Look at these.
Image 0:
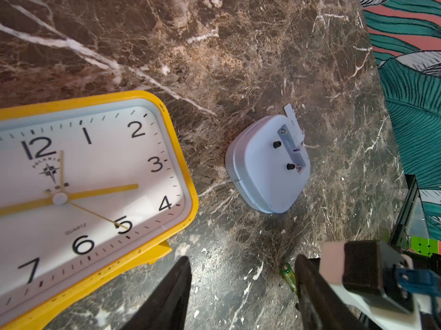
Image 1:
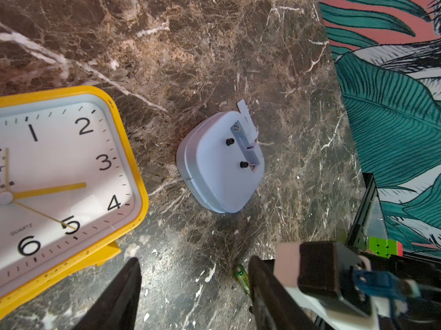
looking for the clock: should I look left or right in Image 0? left
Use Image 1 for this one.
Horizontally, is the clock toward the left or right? left
